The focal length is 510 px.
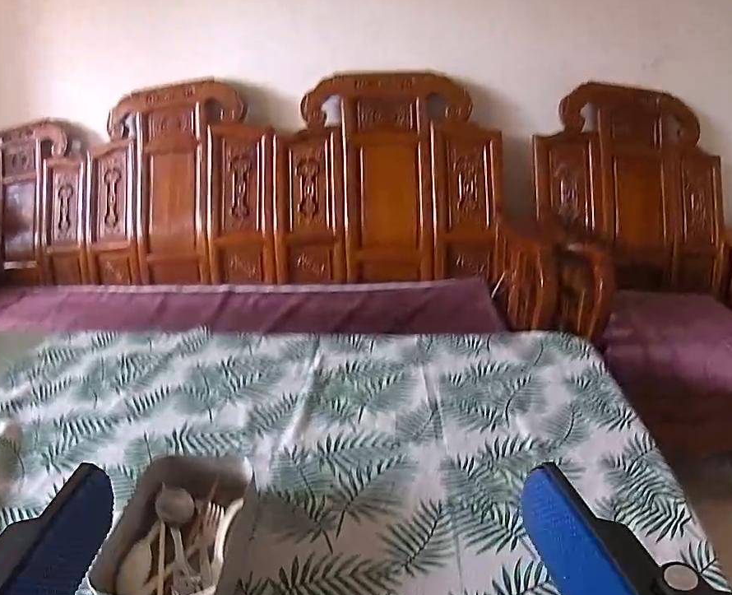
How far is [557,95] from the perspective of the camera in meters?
1.45

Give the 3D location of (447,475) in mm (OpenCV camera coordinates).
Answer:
(99, 209, 571)

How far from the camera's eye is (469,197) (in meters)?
1.50

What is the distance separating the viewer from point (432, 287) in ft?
4.80

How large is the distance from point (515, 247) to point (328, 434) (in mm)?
774

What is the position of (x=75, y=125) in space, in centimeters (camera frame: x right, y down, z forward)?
(-106.6, -66.6, 159.6)

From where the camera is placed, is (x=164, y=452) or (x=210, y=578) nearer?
(x=210, y=578)

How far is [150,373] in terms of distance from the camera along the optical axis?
80.2cm

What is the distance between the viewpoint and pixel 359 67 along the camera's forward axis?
1486mm

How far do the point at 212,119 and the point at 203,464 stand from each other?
4.296 ft

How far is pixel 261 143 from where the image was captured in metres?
1.53

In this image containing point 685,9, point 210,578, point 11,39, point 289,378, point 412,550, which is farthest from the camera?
point 11,39

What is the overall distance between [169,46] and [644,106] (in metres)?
1.58

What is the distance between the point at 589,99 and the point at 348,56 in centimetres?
77.0

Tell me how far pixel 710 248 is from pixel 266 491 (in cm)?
159.2

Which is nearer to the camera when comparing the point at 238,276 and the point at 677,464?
the point at 677,464

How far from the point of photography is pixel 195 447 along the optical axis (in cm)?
61.8

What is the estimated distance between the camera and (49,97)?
1.56 meters

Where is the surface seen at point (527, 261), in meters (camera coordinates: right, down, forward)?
(0.367, -0.084, 1.110)

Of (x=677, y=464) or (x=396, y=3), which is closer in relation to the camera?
(x=677, y=464)

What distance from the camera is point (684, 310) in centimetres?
125.8

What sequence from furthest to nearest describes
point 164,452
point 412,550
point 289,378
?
point 289,378 → point 164,452 → point 412,550

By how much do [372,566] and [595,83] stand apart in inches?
59.97
